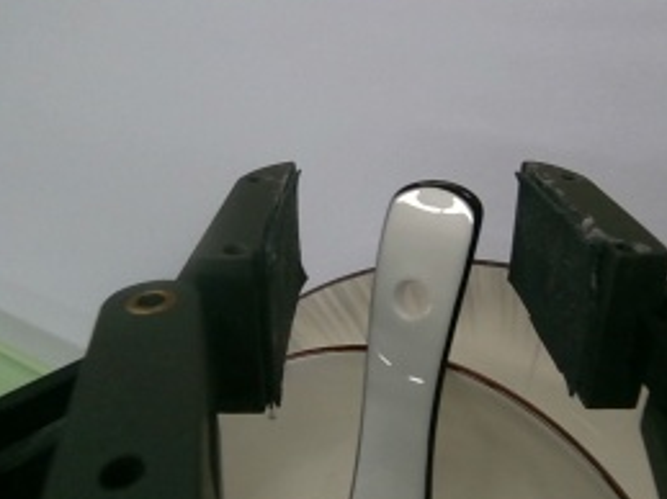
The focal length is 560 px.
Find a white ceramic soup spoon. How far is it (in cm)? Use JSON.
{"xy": [410, 345], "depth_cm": 9.8}
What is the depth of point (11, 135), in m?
0.325
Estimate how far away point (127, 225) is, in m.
0.254
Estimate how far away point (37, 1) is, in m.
0.388
